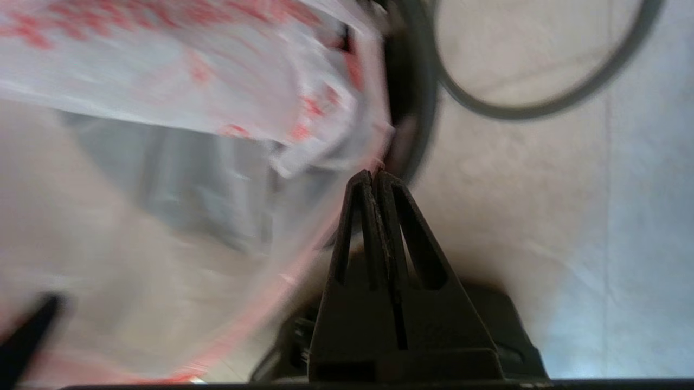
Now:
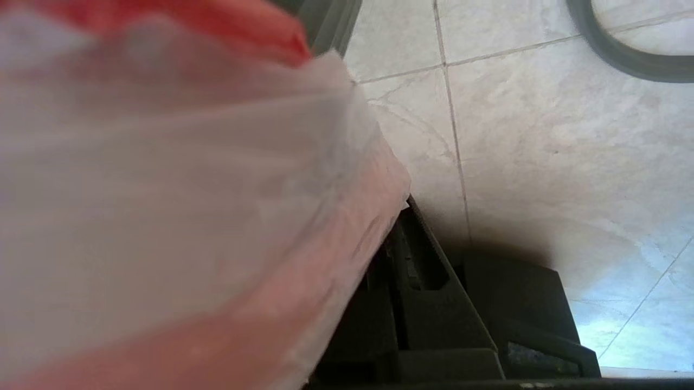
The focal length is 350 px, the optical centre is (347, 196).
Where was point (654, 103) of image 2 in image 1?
[521, 140]
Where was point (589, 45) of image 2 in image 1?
[463, 104]
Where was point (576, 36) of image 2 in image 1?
[453, 99]
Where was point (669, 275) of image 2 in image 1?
[610, 297]
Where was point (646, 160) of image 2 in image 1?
[538, 184]
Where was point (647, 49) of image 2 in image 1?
[499, 104]
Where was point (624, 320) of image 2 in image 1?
[601, 360]
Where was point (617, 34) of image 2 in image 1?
[478, 97]
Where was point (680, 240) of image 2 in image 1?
[599, 257]
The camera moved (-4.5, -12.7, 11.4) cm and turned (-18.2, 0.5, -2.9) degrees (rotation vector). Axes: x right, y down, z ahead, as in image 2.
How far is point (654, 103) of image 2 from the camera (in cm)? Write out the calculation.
Same point in image 1: (521, 140)
Lens distortion: small
Without the rotation = (521, 140) rotated by (18.2, -0.5, 2.9) degrees = (541, 26)
Disparity in x = 541 - 654 = -113 px
Pixels from centre = 541 - 347 = 194 px
Depth = (focal length * move right - pixels from centre * move ahead) / disparity = (350 * (-4.5) - 194 * 11.4) / (-113) = (-1575 - 2211.6) / (-113) = -3786.6 / (-113) = 33.5 cm
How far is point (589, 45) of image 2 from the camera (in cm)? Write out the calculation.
Same point in image 1: (463, 104)
Lens distortion: small
Without the rotation = (463, 104) rotated by (18.2, -0.5, 2.9) degrees = (485, -23)
Disparity in x = 485 - 589 = -104 px
Pixels from centre = 485 - 347 = 138 px
Depth = (focal length * move right - pixels from centre * move ahead) / disparity = (350 * (-4.5) - 138 * 11.4) / (-104) = (-1575 - 1573.2) / (-104) = -3148.2 / (-104) = 30.3 cm
